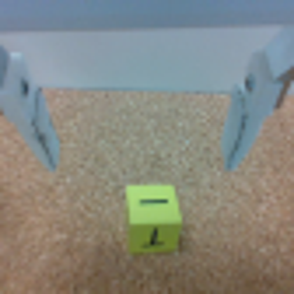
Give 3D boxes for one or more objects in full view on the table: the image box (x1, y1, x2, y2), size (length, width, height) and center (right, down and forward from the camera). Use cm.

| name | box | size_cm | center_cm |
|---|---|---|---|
| yellow cube | [126, 186, 182, 252] | [3.6, 3.2, 3.5] | [0.3, 5.2, 26.1] |

